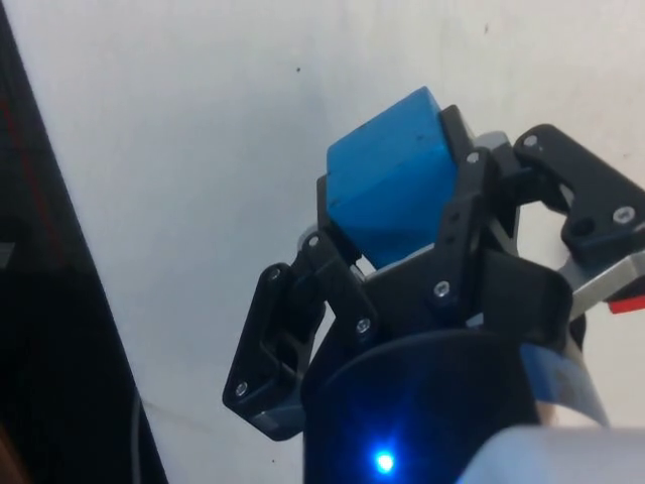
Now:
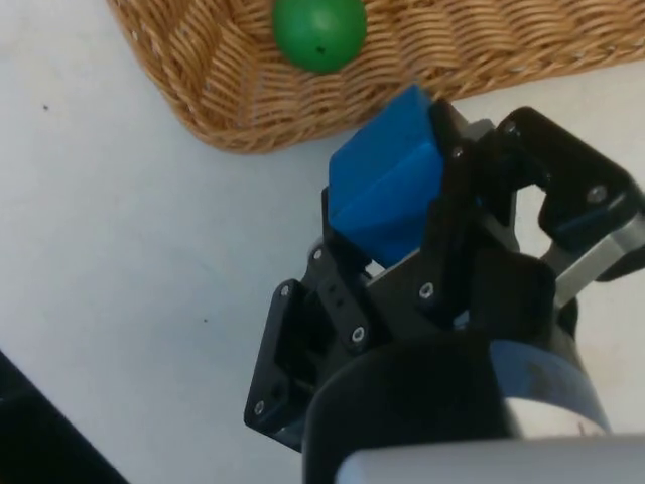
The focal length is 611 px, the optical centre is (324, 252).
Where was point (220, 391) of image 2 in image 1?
[271, 181]
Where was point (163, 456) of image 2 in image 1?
[164, 259]
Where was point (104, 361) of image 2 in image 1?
[148, 99]
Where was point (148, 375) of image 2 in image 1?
[194, 135]
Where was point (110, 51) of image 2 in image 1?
out of view
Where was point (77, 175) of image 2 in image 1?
out of view
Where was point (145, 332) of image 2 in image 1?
[218, 67]
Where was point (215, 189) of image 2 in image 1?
out of view
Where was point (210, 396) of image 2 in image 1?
[255, 186]
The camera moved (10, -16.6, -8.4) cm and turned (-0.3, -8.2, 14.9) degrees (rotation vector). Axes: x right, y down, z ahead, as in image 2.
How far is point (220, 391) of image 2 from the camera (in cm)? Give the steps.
Match in image 1: (271, 181)
Lens distortion: small
Without the rotation = (271, 181) rotated by (0.3, 8.2, -14.9) degrees = (341, 183)
Parallax in y = 183 − 391 = -208 px
Pixels from centre = 183 − 252 = -69 px
Depth = (focal length × move down − pixels from centre × move ahead) ÷ parallax = (611 × (-16.6) − (-69) × (-8.4)) ÷ (-208) = (-10142.6 − 579.6) ÷ (-208) = -10722.2 ÷ (-208) = 51.5 cm
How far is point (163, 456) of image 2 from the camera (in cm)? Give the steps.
Match in image 1: (164, 259)
Lens distortion: small
Without the rotation = (164, 259) rotated by (0.3, 8.2, -14.9) degrees = (260, 284)
Parallax in y = 284 − 456 = -172 px
Pixels from centre = 284 − 252 = 32 px
Depth = (focal length × move down − pixels from centre × move ahead) ÷ parallax = (611 × (-16.6) − 32 × (-8.4)) ÷ (-172) = (-10142.6 − (-268.8)) ÷ (-172) = -9873.8 ÷ (-172) = 57.4 cm
